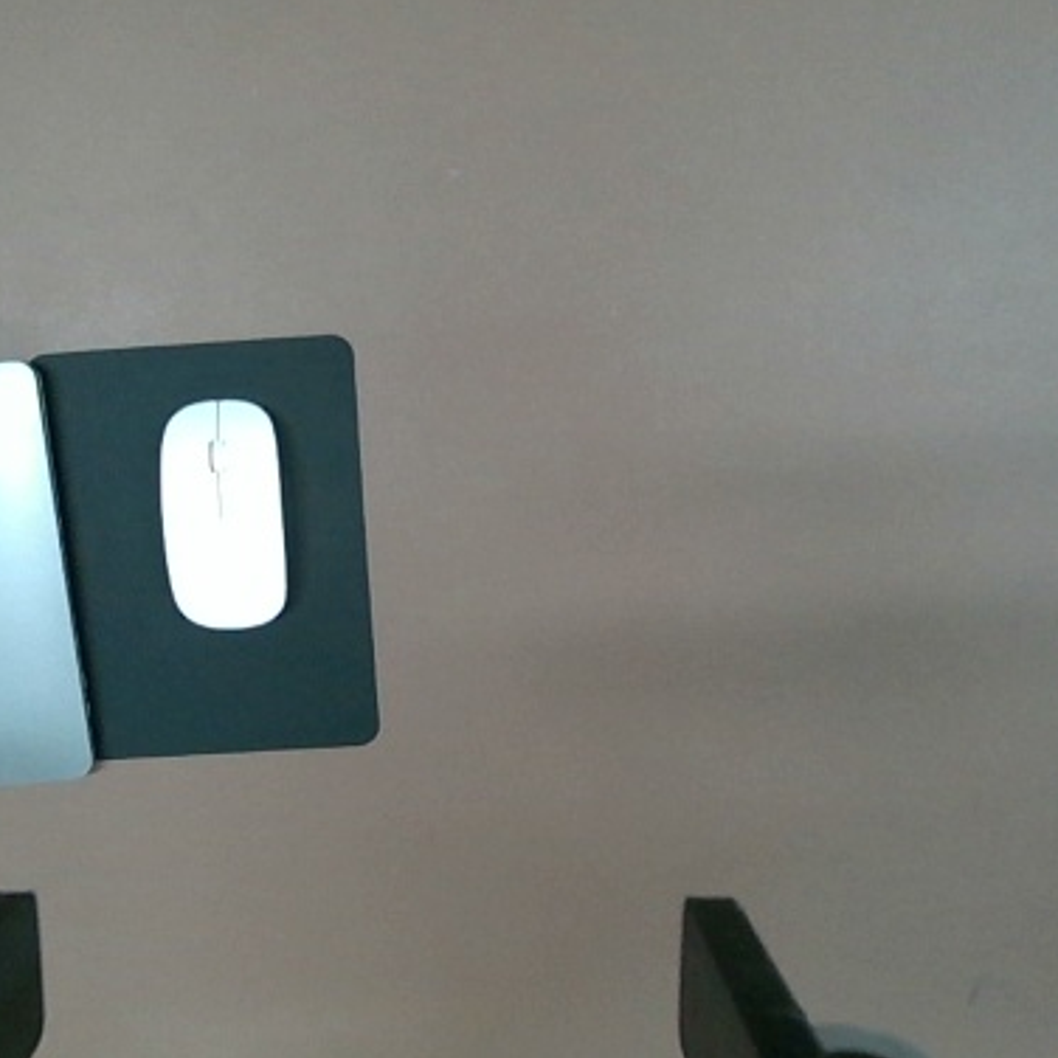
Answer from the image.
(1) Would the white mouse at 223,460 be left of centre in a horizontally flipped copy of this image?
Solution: No.
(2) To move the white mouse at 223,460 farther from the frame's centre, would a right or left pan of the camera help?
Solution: Right.
